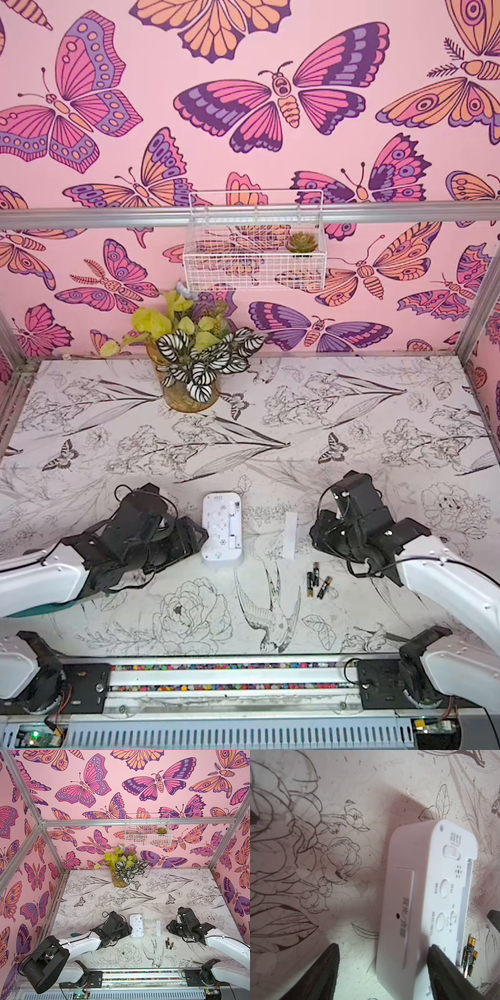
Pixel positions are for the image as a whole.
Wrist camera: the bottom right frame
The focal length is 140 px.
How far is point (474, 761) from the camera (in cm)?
21.2
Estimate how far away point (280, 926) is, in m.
0.083
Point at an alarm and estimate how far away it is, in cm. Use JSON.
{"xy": [428, 890], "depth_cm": 9.0}
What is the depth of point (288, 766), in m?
0.079
